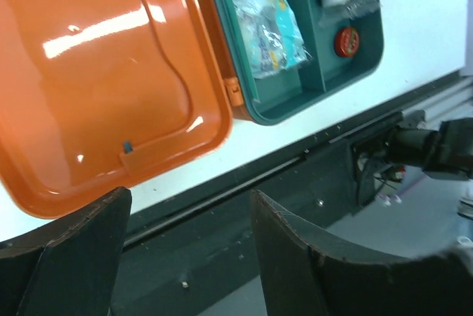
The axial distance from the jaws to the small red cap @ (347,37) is 17cm.
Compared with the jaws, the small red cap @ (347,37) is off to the right.
